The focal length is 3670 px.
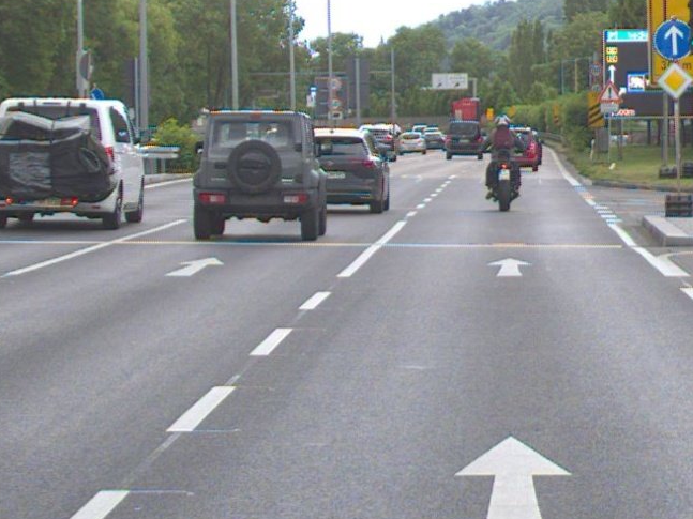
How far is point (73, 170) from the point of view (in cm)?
5037

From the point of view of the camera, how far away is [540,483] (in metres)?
15.8

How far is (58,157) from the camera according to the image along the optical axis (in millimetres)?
50309

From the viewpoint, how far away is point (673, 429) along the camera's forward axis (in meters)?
18.7

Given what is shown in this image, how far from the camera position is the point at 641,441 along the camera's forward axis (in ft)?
58.9

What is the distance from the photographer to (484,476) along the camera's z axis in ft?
53.0

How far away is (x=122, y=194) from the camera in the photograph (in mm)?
50488

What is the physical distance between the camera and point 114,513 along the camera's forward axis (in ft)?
47.3

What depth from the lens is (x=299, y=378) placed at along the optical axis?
73.4 ft
